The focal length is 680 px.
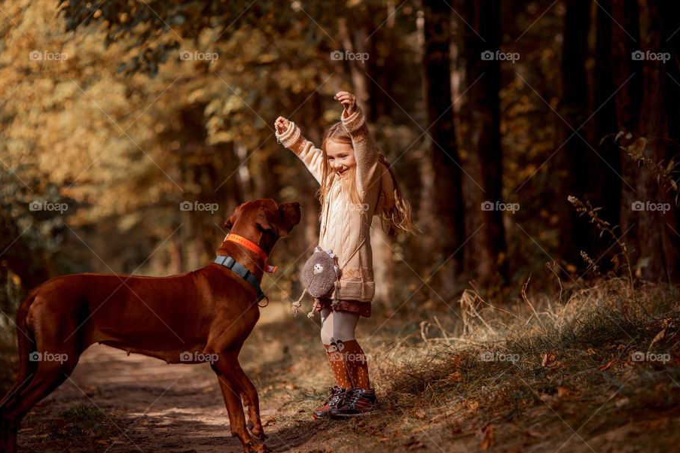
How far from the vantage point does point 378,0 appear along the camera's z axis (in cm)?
1137

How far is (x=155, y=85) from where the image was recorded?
1685 centimetres

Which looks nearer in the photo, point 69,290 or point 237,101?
point 69,290

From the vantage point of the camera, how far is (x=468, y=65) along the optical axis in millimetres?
9016

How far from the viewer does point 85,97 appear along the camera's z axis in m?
17.3

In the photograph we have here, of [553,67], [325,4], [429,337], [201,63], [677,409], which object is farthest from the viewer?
[553,67]

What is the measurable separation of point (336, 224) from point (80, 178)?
18.9 m

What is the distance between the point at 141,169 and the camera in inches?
853

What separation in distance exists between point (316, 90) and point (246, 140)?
8.61 ft

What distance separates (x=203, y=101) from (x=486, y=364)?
12.9 metres

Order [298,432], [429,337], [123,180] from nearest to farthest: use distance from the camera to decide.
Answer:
1. [298,432]
2. [429,337]
3. [123,180]

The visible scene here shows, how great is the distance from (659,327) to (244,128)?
11.1m

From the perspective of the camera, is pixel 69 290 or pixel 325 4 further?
pixel 325 4

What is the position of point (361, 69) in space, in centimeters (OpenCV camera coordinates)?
(41, -303, 1303)

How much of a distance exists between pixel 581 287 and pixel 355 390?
314cm

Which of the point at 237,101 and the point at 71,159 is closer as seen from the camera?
the point at 237,101

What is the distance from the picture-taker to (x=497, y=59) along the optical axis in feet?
28.5

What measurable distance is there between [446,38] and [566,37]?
1.70 m

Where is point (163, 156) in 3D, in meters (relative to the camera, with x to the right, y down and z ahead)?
(-5.38, -2.12, 20.48)

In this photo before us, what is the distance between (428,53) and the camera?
10.3 m

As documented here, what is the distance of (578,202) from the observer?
5263mm

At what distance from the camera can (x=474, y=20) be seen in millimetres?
8912

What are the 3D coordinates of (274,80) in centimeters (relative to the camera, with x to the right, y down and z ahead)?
(-134, -299, 1376)
